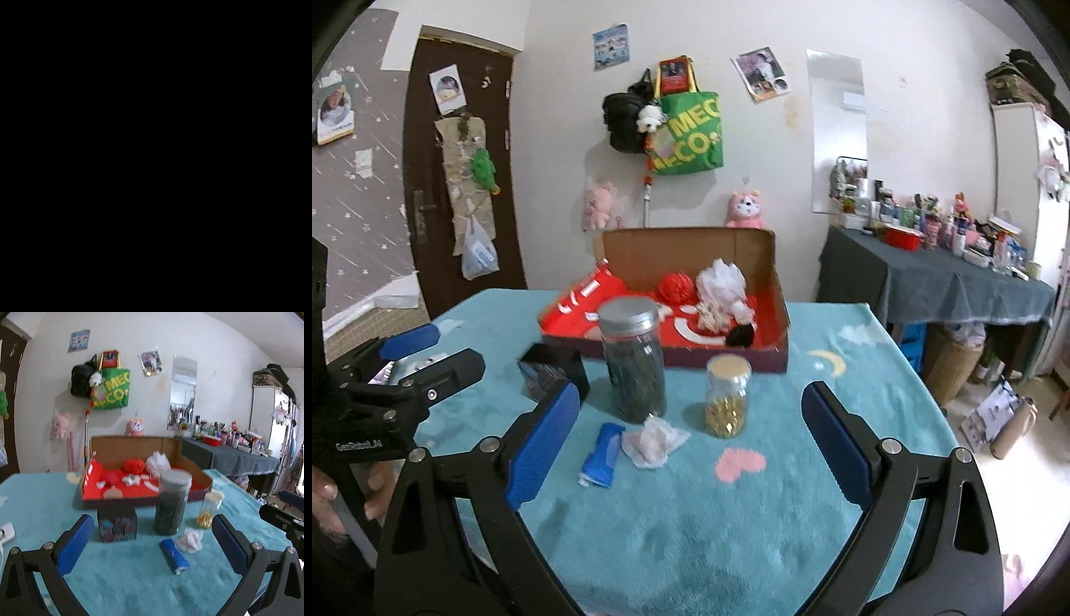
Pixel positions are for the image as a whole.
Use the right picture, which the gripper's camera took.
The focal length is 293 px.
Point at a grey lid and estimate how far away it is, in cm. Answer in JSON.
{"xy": [628, 314], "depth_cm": 25.1}
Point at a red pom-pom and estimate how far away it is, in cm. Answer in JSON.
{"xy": [675, 287], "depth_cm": 55.1}
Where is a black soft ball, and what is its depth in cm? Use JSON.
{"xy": [741, 335], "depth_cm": 40.3}
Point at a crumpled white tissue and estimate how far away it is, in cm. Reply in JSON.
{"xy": [654, 442], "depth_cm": 24.9}
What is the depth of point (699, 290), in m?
0.550
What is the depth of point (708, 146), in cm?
110.7
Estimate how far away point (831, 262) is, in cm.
123.9
